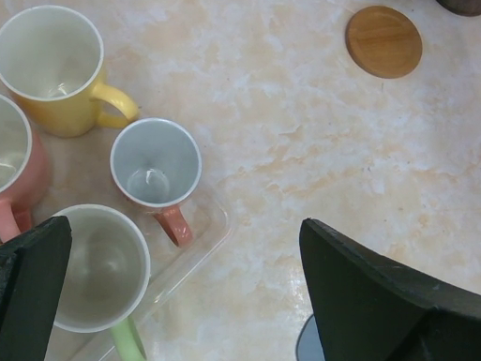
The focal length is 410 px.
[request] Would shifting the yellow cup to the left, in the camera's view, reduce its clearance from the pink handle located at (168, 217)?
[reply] no
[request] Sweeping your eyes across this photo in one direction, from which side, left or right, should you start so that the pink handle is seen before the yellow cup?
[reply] right
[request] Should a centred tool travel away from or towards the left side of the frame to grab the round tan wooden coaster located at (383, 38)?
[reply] away from
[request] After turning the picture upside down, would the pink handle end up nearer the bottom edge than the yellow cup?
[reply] no
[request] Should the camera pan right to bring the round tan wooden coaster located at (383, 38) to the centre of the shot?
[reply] yes
